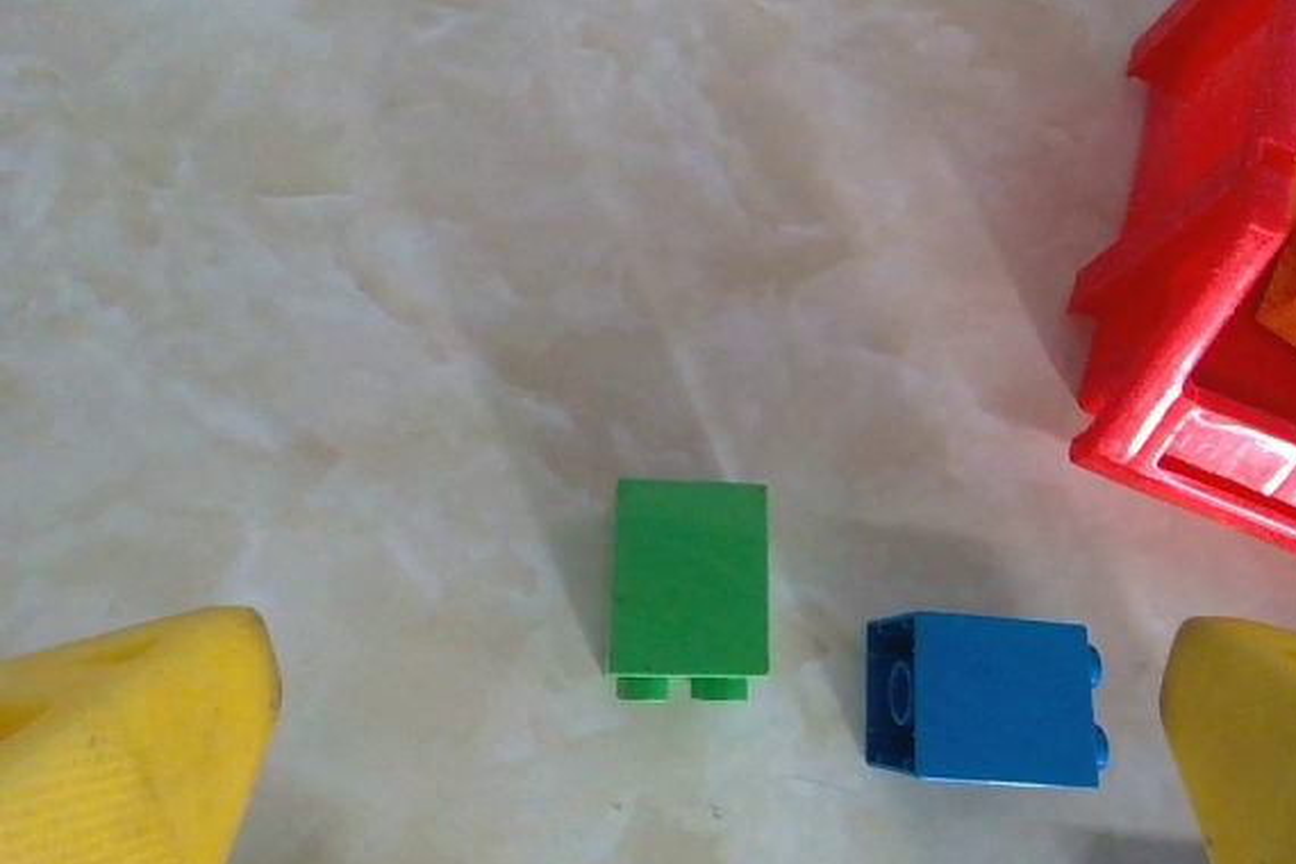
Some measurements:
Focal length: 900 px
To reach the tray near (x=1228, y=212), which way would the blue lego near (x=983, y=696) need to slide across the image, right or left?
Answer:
right
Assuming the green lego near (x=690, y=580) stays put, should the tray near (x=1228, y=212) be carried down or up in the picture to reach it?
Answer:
down
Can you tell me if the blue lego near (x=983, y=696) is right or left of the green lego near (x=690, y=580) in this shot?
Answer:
right
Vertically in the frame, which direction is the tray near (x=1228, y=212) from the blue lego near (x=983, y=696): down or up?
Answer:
up
